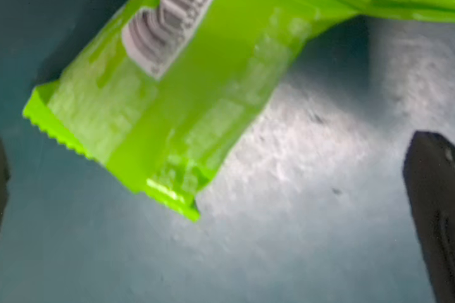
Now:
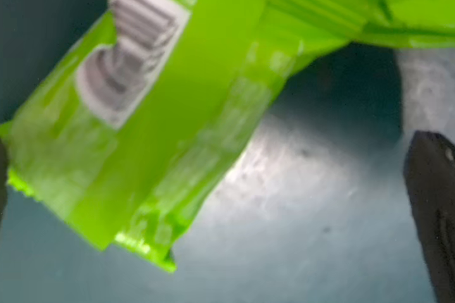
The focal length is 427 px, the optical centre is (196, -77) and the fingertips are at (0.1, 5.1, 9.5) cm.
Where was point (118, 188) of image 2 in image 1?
[155, 133]
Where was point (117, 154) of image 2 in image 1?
[156, 102]
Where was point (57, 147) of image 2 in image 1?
[102, 97]
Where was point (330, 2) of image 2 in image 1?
out of view
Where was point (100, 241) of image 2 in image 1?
[133, 185]
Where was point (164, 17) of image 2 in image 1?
out of view
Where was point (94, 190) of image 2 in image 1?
[133, 135]
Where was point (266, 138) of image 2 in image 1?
[283, 105]
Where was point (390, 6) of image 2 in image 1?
out of view
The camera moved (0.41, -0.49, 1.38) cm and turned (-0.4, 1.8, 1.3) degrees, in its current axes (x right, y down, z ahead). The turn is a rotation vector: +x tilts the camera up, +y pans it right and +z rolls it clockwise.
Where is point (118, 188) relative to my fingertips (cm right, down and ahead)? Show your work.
Same point in image 1: (155, 133)
Lens distortion: small
Corrected for the turn = (155, 133) rotated by (0.4, -1.8, -1.3) degrees = (146, 131)
Parallax in y = 131 - 188 = -57 px
Pixels from centre = 131 - (-77) = 208 px
Depth = (focal length * move down - pixels from centre * move ahead) / parallax = (427 * (-0.49) - 208 * 1.38) / (-57) = (-209.23 - 287.04) / (-57) = -496.27 / (-57) = 8.7 cm
Right of the camera ~ -1.6 cm
Down from the camera ~ 5.0 cm
Offset = (right, down, depth) - fingertips = (-1.6, 5.0, 8.7) - (0.1, 5.1, 9.5) = (-1.7, -0.1, -0.8) cm
Between the fingers? yes
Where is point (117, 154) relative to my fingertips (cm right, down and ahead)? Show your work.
Same point in image 1: (156, 102)
Lens distortion: small
Corrected for the turn = (156, 102) rotated by (0.4, -1.8, -1.3) degrees = (147, 100)
Parallax in y = 100 - 154 = -54 px
Pixels from centre = 100 - (-77) = 177 px
Depth = (focal length * move down - pixels from centre * move ahead) / parallax = (427 * (-0.49) - 177 * 1.38) / (-54) = (-209.23 - 244.26) / (-54) = -453.49 / (-54) = 8.4 cm
Right of the camera ~ -1.6 cm
Down from the camera ~ 4.3 cm
Offset = (right, down, depth) - fingertips = (-1.6, 4.3, 8.4) - (0.1, 5.1, 9.5) = (-1.7, -0.8, -1.1) cm
Between the fingers? maybe
